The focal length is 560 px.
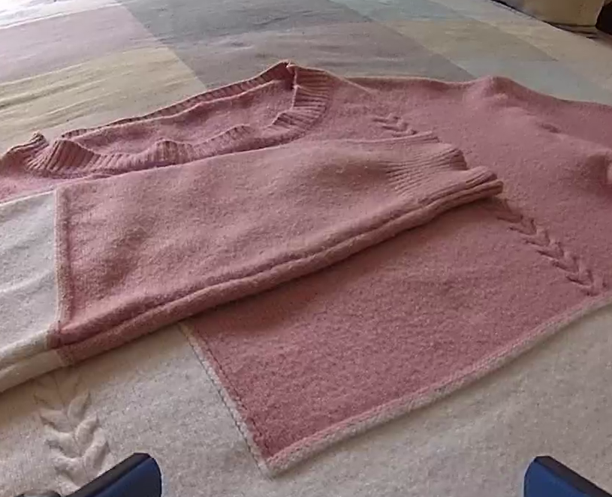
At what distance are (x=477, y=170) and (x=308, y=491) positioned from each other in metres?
0.201

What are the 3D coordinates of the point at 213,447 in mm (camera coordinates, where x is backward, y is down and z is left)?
(-166, 61, 30)

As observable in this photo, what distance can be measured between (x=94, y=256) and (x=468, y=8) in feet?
2.236

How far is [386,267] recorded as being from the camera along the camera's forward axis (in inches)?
9.47

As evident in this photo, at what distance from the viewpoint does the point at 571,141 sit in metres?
0.343

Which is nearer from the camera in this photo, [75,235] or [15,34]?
[75,235]

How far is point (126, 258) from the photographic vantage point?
0.231 metres

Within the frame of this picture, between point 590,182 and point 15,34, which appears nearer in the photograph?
point 590,182

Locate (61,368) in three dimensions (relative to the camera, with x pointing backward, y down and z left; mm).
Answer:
(-188, 41, 90)

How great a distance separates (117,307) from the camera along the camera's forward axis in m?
0.203

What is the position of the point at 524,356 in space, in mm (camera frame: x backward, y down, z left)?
(-201, 40, -84)

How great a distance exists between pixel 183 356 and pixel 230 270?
4.4 cm

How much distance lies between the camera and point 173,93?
0.395m

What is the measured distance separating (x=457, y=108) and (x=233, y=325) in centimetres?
26.6

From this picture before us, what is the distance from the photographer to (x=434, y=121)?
371 millimetres

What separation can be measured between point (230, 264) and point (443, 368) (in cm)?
9.6

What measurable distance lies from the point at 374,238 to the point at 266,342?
0.075 metres

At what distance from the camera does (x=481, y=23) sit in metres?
0.661

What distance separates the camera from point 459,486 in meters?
0.157

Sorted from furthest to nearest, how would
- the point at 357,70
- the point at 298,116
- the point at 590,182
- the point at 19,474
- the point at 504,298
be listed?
the point at 357,70 → the point at 298,116 → the point at 590,182 → the point at 504,298 → the point at 19,474

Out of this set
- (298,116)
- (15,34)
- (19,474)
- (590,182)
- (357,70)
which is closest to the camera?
(19,474)

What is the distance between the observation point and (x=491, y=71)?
49.8cm

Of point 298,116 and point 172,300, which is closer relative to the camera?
point 172,300
